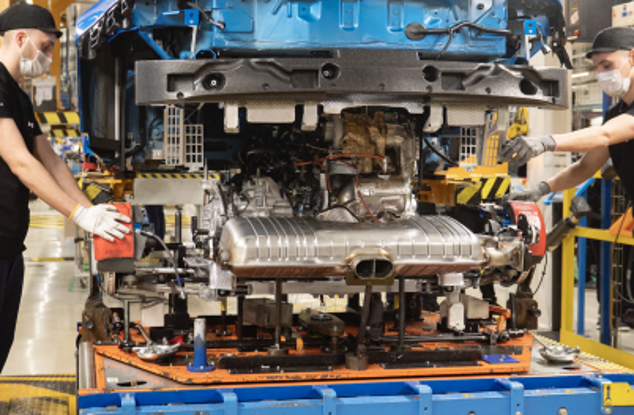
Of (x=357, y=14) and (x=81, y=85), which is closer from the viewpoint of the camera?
(x=357, y=14)

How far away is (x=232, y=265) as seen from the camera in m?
2.81

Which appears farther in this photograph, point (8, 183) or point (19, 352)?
point (19, 352)

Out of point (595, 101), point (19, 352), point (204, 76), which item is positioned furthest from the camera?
point (595, 101)

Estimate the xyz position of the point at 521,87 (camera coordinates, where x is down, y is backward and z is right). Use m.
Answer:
(-0.42, -2.96, 0.71)

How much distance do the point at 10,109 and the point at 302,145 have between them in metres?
1.09

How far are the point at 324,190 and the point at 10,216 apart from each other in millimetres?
1156

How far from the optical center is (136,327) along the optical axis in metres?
3.71

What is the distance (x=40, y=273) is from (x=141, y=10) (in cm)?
732

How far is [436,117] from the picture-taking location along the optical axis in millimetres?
2914

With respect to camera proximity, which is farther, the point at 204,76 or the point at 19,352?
the point at 19,352

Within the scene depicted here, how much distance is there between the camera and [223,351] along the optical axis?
323 centimetres

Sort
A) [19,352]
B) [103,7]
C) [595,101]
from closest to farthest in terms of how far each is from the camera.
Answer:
[103,7] → [19,352] → [595,101]

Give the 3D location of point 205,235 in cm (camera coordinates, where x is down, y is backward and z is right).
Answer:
(11, -326, -42)

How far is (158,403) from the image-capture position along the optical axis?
268cm

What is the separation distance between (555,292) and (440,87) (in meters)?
3.84

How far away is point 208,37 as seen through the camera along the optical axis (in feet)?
9.60

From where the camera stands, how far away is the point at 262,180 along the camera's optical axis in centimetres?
341

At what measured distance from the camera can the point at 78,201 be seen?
10.6 feet

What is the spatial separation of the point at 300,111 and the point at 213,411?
3.77ft

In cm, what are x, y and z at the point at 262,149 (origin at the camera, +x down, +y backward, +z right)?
(-23, -337, -21)

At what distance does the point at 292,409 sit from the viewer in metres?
2.63

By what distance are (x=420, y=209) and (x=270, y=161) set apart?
798mm
